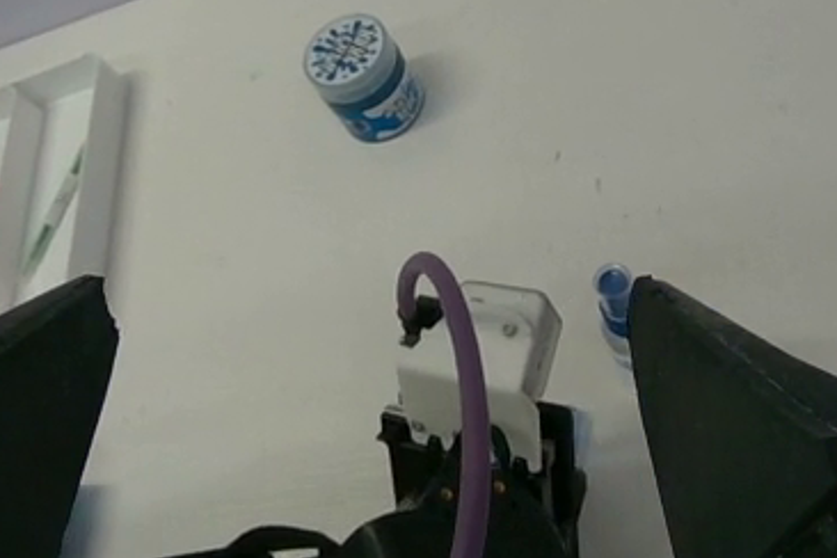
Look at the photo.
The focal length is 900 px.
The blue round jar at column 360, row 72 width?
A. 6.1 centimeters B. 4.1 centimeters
A.
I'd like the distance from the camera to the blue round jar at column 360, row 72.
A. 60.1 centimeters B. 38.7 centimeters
A.
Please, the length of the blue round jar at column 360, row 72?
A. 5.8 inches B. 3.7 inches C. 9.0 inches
B.
